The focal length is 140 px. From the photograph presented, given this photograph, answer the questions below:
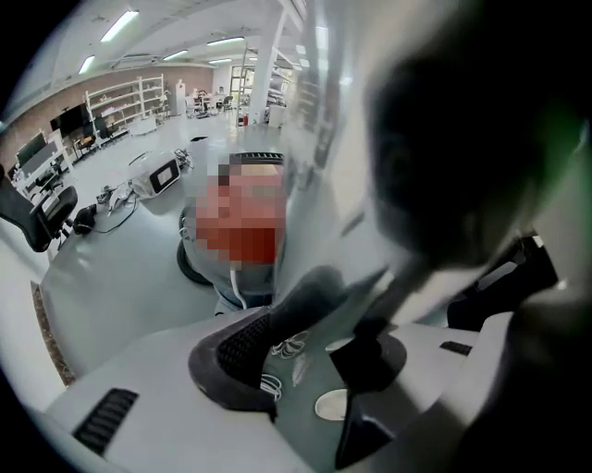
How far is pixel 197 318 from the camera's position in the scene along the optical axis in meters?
0.399

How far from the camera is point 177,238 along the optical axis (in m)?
0.557

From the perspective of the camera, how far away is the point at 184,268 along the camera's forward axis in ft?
1.533

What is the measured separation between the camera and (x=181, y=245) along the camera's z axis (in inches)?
19.85
